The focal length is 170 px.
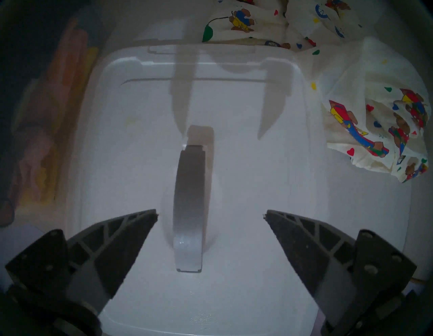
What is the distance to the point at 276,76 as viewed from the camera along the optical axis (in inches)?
7.77

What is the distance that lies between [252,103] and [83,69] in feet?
0.73

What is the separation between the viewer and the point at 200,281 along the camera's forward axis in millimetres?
162

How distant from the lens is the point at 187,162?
14.2 centimetres

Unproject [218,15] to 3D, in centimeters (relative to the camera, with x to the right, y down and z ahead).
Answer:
(0.6, -22.9, 21.7)

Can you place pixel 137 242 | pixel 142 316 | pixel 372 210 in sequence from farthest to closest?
pixel 372 210 → pixel 142 316 → pixel 137 242

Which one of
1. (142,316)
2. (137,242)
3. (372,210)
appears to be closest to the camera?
(137,242)

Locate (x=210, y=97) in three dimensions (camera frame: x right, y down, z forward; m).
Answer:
(-0.004, -0.081, 0.192)

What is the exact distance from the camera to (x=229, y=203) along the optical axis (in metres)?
0.17

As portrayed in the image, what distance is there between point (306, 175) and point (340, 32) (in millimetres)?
277

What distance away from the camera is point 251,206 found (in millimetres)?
174

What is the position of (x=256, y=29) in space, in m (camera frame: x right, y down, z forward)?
(0.062, -0.199, 0.213)

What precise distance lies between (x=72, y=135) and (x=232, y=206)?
215mm

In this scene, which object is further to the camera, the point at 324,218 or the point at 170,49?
the point at 170,49

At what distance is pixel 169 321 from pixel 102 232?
165mm

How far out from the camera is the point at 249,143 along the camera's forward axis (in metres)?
0.18

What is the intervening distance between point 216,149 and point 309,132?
113mm

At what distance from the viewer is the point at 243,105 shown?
19.1 cm

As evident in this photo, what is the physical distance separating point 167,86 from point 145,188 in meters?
0.12

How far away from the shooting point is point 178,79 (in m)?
0.20

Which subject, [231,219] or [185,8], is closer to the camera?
[231,219]

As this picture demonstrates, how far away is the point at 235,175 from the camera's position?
0.18m

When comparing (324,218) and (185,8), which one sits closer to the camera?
(324,218)
